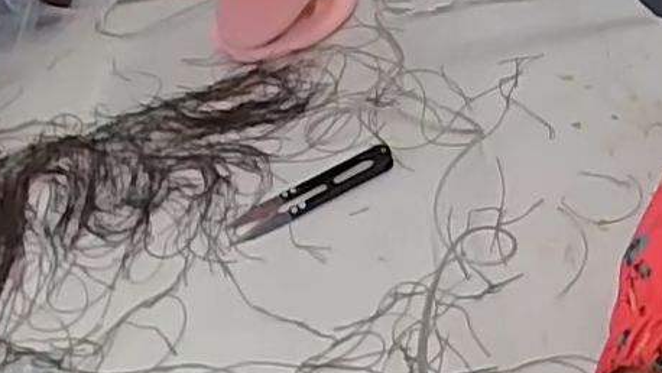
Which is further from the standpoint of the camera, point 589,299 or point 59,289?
point 59,289

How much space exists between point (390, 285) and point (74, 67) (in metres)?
0.323

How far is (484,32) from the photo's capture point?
546 mm

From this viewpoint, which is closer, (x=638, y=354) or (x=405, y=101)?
(x=638, y=354)

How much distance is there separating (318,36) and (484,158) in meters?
0.173

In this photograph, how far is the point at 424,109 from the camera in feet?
1.693

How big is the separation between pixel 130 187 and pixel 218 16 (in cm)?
13.7

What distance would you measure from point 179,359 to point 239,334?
0.031 meters

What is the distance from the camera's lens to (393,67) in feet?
1.747

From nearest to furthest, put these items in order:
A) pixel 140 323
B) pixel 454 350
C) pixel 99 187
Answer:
pixel 454 350 < pixel 140 323 < pixel 99 187

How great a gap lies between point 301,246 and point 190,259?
64mm

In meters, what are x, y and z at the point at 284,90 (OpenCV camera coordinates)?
(-0.030, -0.063, 0.541)

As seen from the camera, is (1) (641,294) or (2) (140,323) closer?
(1) (641,294)

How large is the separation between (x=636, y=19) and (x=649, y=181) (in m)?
0.145

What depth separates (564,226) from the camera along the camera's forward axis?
431 mm

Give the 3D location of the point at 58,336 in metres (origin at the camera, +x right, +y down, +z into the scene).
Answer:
(-0.140, 0.077, 0.459)

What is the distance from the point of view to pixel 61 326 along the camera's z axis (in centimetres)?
46.2

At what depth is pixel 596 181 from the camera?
0.446 metres

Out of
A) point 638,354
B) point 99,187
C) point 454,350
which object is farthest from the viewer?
point 99,187

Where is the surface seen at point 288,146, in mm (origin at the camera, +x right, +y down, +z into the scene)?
(-26, -25, 519)

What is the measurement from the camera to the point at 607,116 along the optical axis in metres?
0.478

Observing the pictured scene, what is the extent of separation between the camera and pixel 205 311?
0.446 meters

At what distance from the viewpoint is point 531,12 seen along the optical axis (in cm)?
54.9
